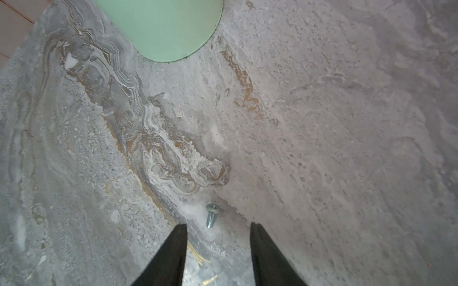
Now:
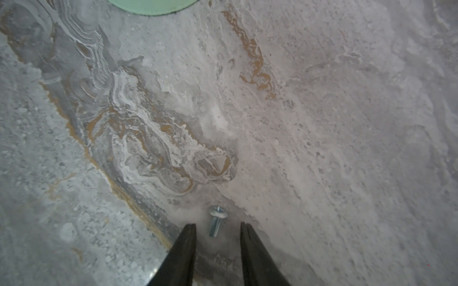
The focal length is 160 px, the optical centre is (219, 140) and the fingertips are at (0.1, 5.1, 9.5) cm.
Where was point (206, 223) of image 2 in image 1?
[205, 217]
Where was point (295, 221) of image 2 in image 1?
[278, 221]
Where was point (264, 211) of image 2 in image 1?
[251, 211]
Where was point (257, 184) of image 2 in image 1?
[246, 188]
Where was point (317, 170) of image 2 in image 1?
[299, 178]
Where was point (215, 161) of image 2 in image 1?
[213, 169]
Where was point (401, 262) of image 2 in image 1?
[384, 269]
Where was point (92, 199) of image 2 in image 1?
[130, 194]
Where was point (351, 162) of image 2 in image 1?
[332, 172]
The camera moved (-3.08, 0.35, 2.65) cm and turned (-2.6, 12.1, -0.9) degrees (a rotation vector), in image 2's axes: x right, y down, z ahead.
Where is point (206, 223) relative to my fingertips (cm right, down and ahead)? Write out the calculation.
Same point in image 1: (205, 217)
Lens distortion: small
Without the rotation = (205, 217) rotated by (2.6, -12.1, 0.9) degrees = (169, 211)
Shift in x = 169 − 206 = -37 px
Pixels from centre = 169 − 219 = -50 px
Depth = (focal length × move right − pixels from centre × move ahead) ÷ shift = (160 × (-3.08) − (-50) × 2.65) ÷ (-37) = (-492.8 − (-132.5)) ÷ (-37) = -360.3 ÷ (-37) = 9.7 cm
Right of the camera ≈ -0.8 cm
Down from the camera ≈ 4.7 cm
From the fingertips = (right, down, depth) − fingertips = (-0.8, 4.7, 9.7) − (0.1, 5.1, 9.5) = (-0.9, -0.4, 0.2) cm
Would closing now pinch that exact spot? yes
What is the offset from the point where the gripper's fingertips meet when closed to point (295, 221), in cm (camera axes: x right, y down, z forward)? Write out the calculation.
Same point in image 1: (278, 221)
Lens distortion: small
Without the rotation = (278, 221) rotated by (2.6, -12.1, 0.9) degrees = (240, 209)
Shift in x = 240 − 295 = -55 px
Pixels from centre = 240 − 219 = 21 px
Depth = (focal length × move right − pixels from centre × move ahead) ÷ shift = (160 × (-3.08) − 21 × 2.65) ÷ (-55) = (-492.8 − 55.65) ÷ (-55) = -548.45 ÷ (-55) = 10.0 cm
Right of the camera ≈ 4.8 cm
Down from the camera ≈ 4.7 cm
From the fingertips = (right, down, depth) − fingertips = (4.8, 4.7, 10.0) − (0.1, 5.1, 9.5) = (4.7, -0.4, 0.5) cm
Would closing now pinch that exact spot? maybe
